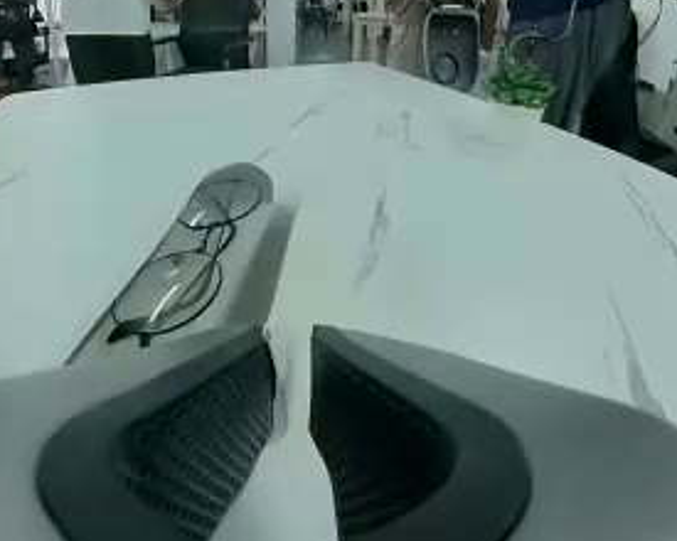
Question: Compute the depth of the surface at 606,281 in camera coordinates. Report lengths in mm. No need to be exact. Spell it out.
Answer: Two hundred twenty millimetres.

Question: Point to the small plant. It may not be in the frame, in which case answer "missing".
Answer: 515,87

Question: Estimate the camera's range to the surface at 97,170. Report lengths in mm. No need to be exact. Spell it out.
Answer: Two hundred seventy-eight millimetres.

